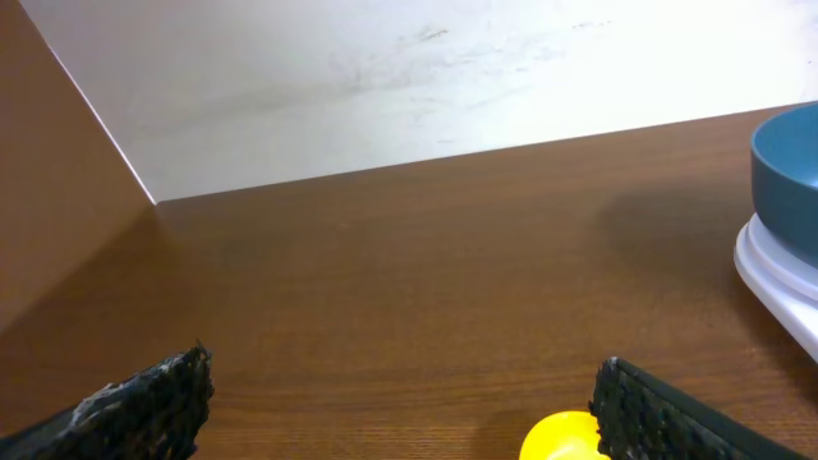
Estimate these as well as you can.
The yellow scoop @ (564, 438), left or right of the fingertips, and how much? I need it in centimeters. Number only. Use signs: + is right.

8.1

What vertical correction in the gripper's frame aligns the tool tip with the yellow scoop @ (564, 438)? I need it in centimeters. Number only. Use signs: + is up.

-11.9

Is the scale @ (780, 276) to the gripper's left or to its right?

right

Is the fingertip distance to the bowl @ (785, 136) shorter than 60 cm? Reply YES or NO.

YES

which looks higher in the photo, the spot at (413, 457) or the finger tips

the finger tips

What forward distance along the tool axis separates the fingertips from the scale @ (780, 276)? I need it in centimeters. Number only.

15.6

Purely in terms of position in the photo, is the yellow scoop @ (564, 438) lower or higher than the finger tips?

lower

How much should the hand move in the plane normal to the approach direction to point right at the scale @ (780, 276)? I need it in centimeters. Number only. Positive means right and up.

(24.1, -7.2)

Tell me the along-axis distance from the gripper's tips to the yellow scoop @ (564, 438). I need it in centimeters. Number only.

7.4

